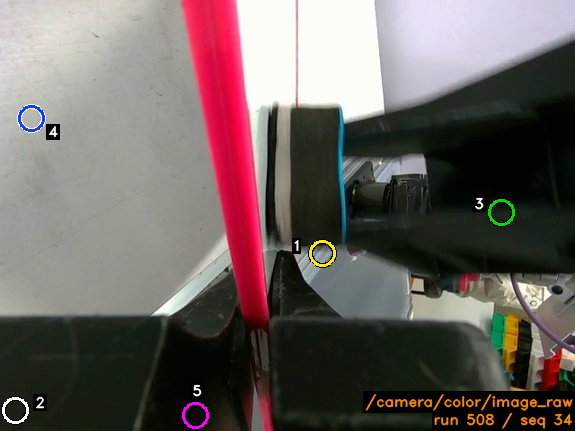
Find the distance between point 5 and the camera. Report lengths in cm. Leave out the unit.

5.0

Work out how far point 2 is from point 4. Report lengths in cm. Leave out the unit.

22.5

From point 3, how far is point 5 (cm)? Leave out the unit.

9.8

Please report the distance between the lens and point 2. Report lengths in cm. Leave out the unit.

2.9

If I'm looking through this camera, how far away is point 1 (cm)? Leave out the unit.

52.9

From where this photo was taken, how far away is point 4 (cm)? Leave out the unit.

20.2

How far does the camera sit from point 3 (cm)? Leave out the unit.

10.3

